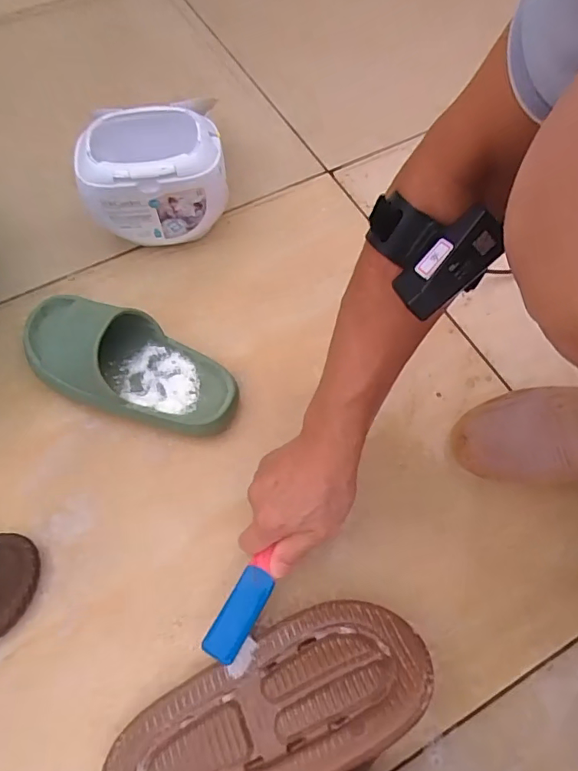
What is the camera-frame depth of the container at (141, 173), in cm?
60.5
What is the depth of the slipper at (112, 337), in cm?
52.6
